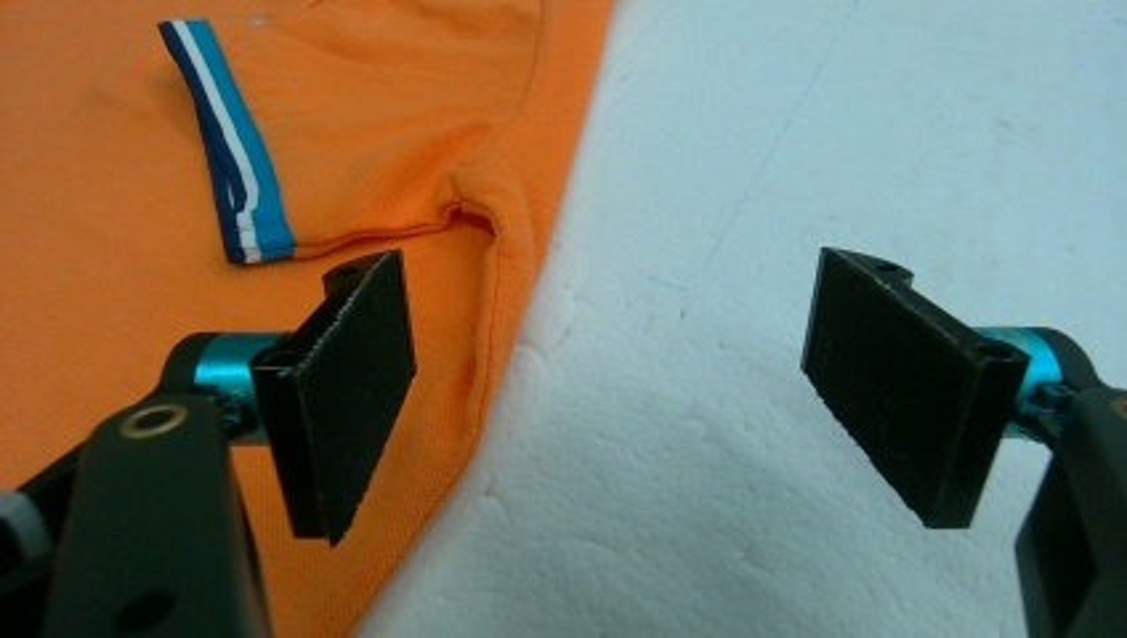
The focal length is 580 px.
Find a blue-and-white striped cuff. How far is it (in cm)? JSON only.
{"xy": [227, 160], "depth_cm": 18.3}
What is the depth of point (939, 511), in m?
0.077
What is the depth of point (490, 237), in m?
0.164
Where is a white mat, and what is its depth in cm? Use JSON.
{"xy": [822, 171], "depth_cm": 17.7}
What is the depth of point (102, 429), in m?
0.065
